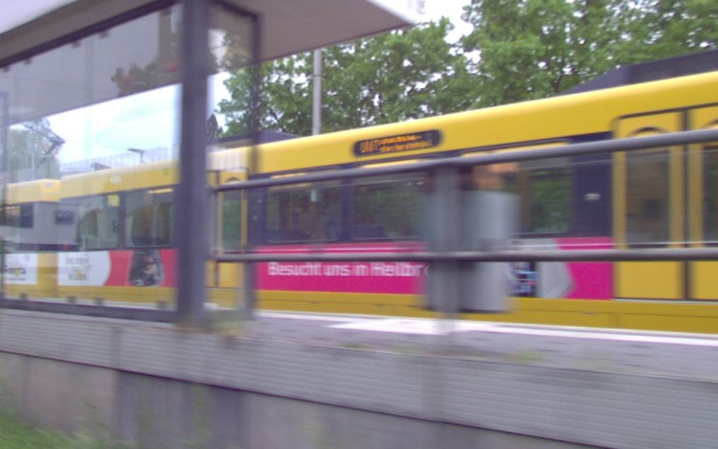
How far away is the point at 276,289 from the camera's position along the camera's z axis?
36.9ft

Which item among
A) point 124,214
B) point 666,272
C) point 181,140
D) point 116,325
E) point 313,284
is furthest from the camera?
point 124,214

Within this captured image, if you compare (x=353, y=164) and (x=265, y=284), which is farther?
(x=265, y=284)

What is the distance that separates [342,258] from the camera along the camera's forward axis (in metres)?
3.62

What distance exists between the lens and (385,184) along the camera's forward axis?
3492 millimetres

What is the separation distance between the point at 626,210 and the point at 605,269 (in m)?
0.69

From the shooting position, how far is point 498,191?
125 inches

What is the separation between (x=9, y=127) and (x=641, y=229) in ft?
27.8

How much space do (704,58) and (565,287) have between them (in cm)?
289

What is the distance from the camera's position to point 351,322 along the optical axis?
510 cm

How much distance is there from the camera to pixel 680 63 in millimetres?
8706

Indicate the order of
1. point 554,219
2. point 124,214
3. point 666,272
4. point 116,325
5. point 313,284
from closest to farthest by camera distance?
point 116,325
point 666,272
point 554,219
point 313,284
point 124,214

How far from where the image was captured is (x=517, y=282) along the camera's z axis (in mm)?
9033

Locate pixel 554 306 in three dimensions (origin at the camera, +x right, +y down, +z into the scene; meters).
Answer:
(2.29, 0.96, 8.79)

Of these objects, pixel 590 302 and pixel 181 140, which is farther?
pixel 590 302

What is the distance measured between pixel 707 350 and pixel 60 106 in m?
7.16

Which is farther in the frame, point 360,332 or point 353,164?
point 360,332

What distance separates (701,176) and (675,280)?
110cm

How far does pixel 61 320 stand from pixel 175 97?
91.7 inches

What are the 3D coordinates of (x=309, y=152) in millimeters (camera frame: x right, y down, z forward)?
(-801, -1083, 11054)

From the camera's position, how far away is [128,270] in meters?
13.5

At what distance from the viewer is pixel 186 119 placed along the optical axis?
14.2ft

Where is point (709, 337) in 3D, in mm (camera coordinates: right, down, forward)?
(1910, 611, 4195)
